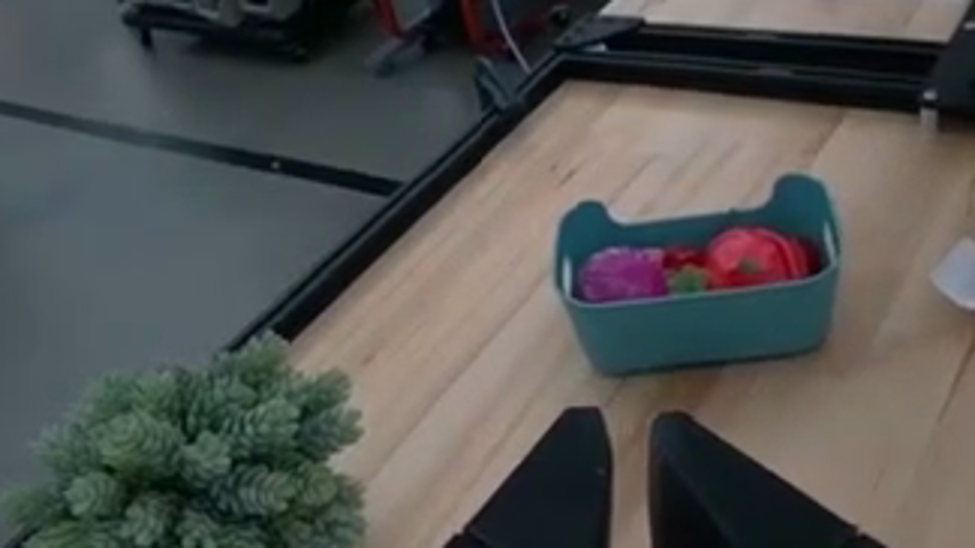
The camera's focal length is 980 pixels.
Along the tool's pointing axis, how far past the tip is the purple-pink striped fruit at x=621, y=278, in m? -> 0.418m
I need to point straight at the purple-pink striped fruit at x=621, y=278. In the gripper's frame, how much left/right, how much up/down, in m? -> 0.036m to the right, 0.122m down
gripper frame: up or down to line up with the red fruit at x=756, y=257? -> down
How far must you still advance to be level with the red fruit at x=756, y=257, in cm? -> 40.9cm
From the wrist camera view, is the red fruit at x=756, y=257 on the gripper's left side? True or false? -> false
